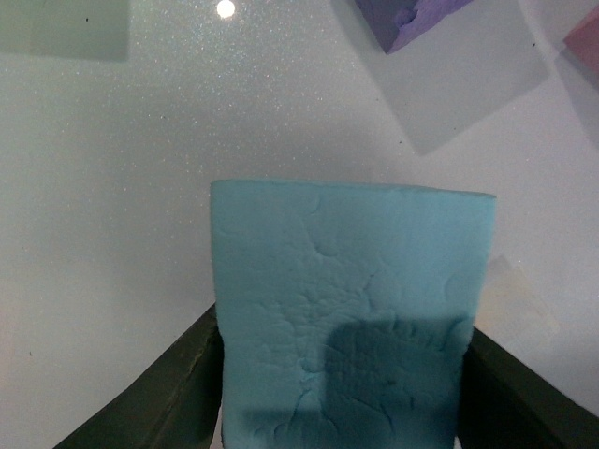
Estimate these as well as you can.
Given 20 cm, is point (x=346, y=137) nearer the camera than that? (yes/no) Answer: yes
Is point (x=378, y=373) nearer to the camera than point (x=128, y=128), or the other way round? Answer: point (x=378, y=373)
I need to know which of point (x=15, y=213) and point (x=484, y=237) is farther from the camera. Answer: point (x=15, y=213)
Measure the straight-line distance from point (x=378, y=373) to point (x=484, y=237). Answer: 3.6 cm
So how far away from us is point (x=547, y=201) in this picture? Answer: 14.5 cm
